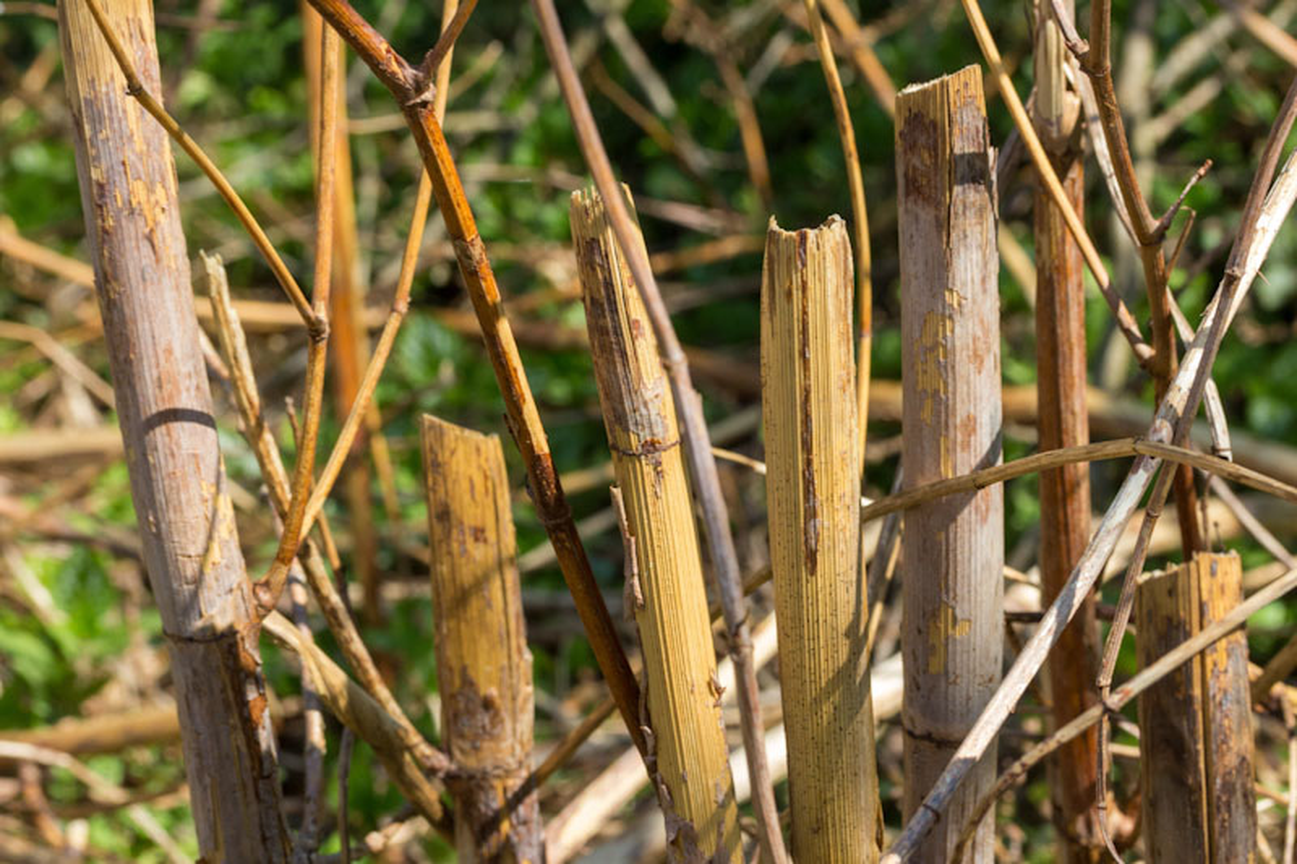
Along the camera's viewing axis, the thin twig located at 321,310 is 43.2 cm out.
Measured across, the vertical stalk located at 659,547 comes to 1.6 cm.
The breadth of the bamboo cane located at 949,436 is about 2.1 cm.
